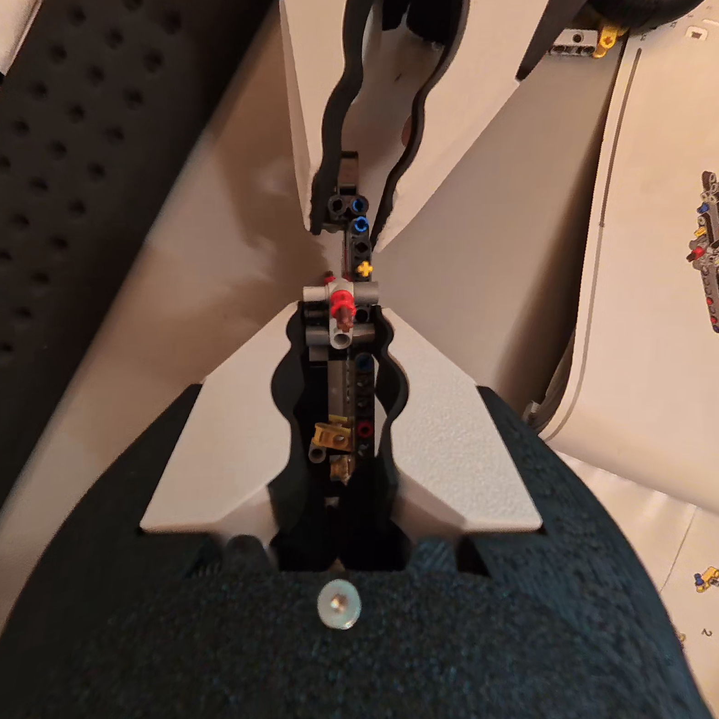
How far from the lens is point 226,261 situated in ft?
0.690

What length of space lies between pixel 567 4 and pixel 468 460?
0.379ft

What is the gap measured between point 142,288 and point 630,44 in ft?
0.995

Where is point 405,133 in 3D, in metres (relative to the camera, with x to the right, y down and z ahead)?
(0.023, -0.118, 0.189)

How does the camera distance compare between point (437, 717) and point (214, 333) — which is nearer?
point (437, 717)

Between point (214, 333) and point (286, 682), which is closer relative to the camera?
point (286, 682)

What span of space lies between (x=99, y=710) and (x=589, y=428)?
0.205 metres

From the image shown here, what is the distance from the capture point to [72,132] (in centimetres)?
18.3

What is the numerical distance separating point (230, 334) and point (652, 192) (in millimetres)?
247

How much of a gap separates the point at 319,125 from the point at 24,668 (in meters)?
0.132

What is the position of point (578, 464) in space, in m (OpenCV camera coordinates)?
(0.124, 0.059, 0.216)

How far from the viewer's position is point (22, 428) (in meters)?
0.203

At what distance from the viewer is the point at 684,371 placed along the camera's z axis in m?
0.198

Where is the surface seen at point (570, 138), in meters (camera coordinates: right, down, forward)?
(0.117, -0.123, 0.207)

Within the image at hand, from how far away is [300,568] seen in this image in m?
0.165

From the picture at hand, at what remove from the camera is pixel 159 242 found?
209mm

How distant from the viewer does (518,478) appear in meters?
0.073

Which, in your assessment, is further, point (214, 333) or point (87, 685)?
point (214, 333)

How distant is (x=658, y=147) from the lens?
0.669 ft

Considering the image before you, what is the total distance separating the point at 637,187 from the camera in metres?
0.203

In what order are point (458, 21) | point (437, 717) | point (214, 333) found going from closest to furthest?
point (437, 717) < point (458, 21) < point (214, 333)

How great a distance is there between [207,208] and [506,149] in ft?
0.569

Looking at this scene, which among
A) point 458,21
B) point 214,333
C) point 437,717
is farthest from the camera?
point 214,333
